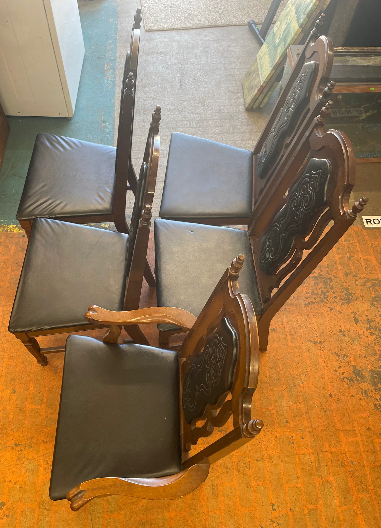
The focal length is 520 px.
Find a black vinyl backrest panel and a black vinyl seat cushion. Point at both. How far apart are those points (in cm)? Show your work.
Black vinyl backrest panel: at (296, 214), depth ≈ 166.9 cm
Black vinyl seat cushion: at (115, 413), depth ≈ 164.1 cm
Gap in the image plane ≈ 86.0 cm
Depth gap = 166.9 − 164.1 = 2.8 cm
Total distance = √(gap in the image plane² + depth gap²) = √(86.0² + 2.8²) = 86.0 cm
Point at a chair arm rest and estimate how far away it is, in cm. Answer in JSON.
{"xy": [140, 486], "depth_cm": 138.8}
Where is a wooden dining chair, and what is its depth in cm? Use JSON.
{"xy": [82, 270], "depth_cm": 190.5}
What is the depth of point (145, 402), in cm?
166.9
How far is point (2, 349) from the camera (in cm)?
217.1
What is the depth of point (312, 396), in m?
2.20
